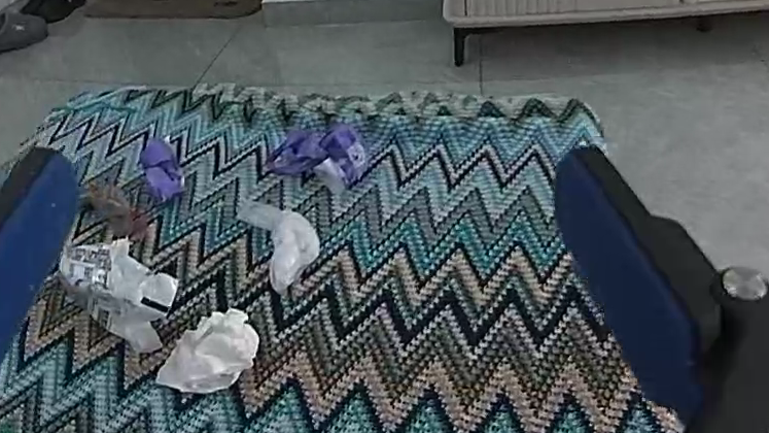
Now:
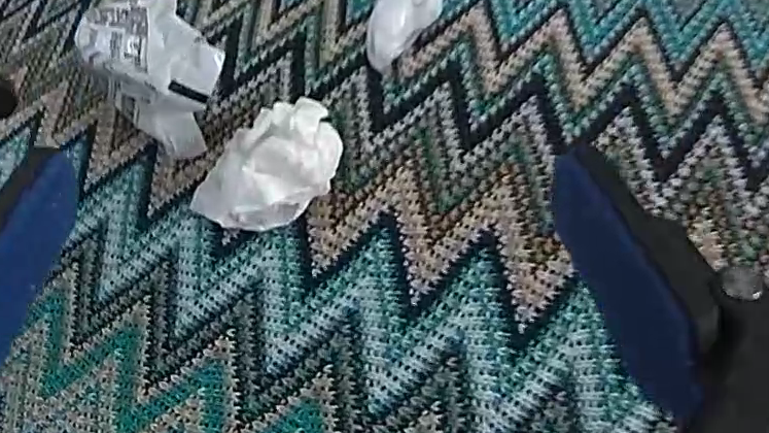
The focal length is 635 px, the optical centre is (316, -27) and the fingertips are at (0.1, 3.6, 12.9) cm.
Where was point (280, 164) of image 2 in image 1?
[221, 348]
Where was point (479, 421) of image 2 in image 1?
out of view
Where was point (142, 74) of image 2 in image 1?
[115, 294]
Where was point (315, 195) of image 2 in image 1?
[243, 368]
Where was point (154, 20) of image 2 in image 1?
[115, 259]
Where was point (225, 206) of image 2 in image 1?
[182, 377]
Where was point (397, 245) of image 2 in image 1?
[301, 395]
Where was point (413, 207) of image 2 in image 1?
[309, 373]
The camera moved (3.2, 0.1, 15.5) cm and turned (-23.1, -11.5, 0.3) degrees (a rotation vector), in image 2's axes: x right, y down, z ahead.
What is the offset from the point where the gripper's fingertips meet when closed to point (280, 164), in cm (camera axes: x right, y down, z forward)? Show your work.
Same point in image 1: (221, 348)
Lens distortion: too large to triangulate
Depth by eye ≈ 24.5 cm
Right of the camera ≈ -1.4 cm
Down from the camera ≈ 7.6 cm
From the fingertips = (right, down, depth) - fingertips = (-1.4, 7.6, 24.5) - (0.1, 3.6, 12.9) = (-1.5, 4.0, 11.6) cm
Between the fingers? no
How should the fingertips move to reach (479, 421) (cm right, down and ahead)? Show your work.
Same point in image 1: out of view, so can't triangulate
Depth by eye ≈ 16.9 cm
Right of the camera ≈ 5.5 cm
Down from the camera ≈ 15.0 cm
From the fingertips = (right, down, depth) - fingertips = (5.5, 15.0, 16.9) - (0.1, 3.6, 12.9) = (5.4, 11.4, 4.0) cm
Between the fingers? no
